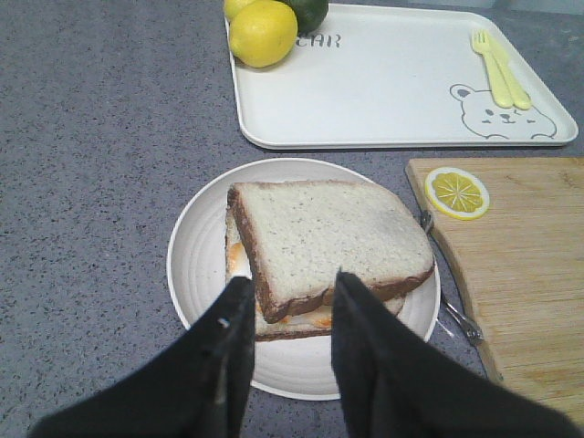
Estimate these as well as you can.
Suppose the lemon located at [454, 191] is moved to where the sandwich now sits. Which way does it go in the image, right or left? left
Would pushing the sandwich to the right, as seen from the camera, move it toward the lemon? yes
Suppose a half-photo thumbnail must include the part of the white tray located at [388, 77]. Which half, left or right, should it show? right
